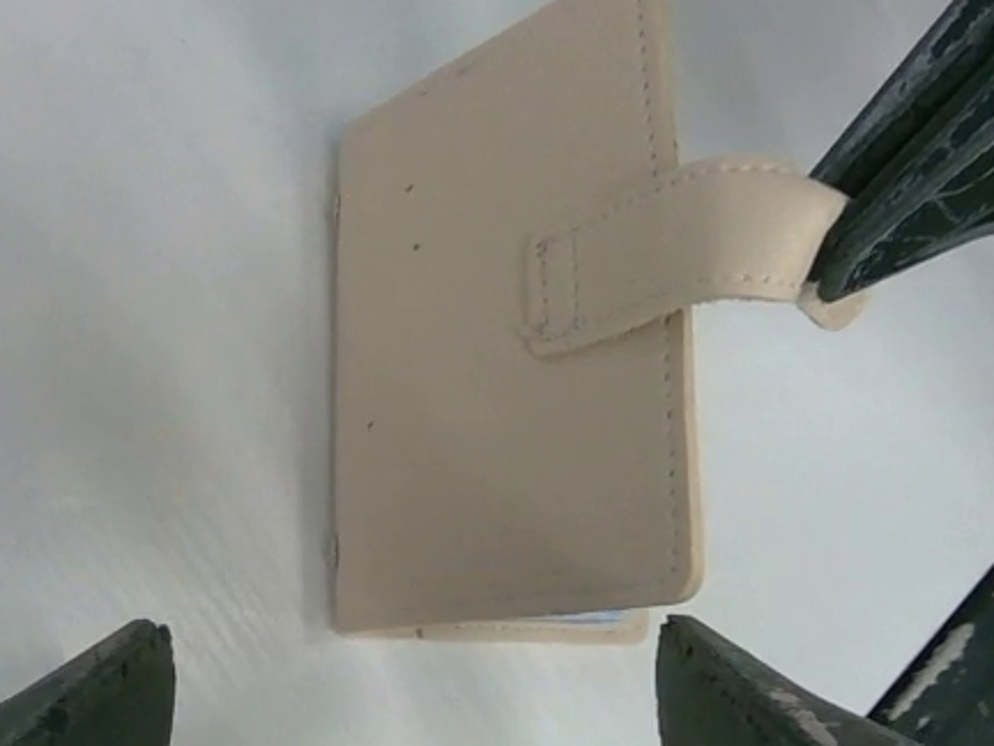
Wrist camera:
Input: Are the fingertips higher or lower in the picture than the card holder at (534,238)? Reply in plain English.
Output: In the picture, the fingertips appear lower than the card holder at (534,238).
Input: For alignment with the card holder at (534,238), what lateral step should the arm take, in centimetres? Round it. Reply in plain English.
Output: The left/right gap between the gripper fingers and the card holder at (534,238) measures 2 centimetres to the right.
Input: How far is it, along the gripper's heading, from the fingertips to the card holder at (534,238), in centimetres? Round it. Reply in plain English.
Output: Along where the gripper points, the separation between its tips and the card holder at (534,238) is 6 centimetres.
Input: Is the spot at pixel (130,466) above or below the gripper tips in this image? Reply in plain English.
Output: In the image, the spot at pixel (130,466) is above the gripper tips.
